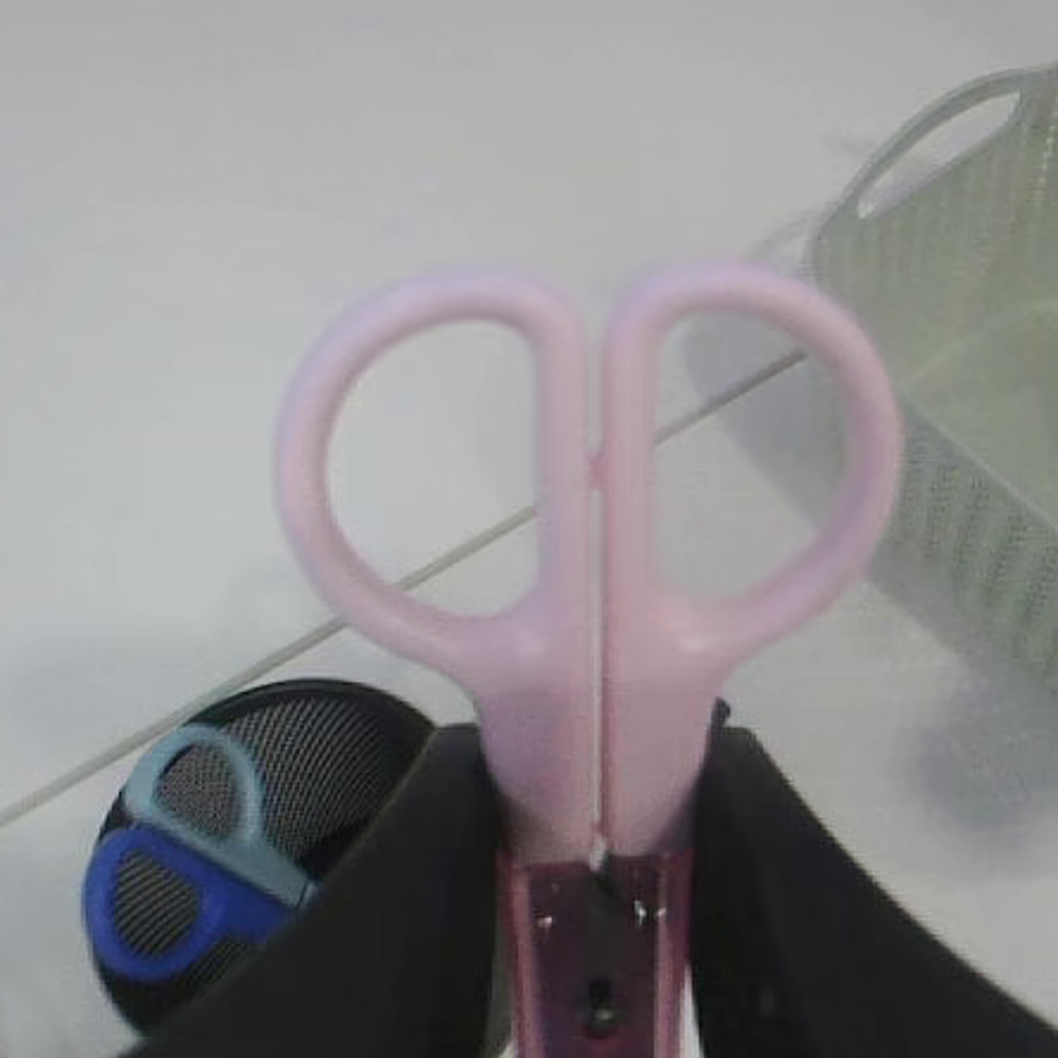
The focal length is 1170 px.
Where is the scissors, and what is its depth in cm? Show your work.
Position in the image: (250, 888)
Endpoints: (131, 774), (218, 941)
Span in pixels = sqrt((218 - 131)**2 + (941 - 774)**2) = 188 px
Physical span ~ 4.0 cm
Depth = focal length * physical span / span in pixels = 1170 * 4.0 / 188 = 24.9 cm
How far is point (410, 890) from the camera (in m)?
0.086
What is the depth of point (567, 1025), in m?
0.115
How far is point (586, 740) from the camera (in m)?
0.104
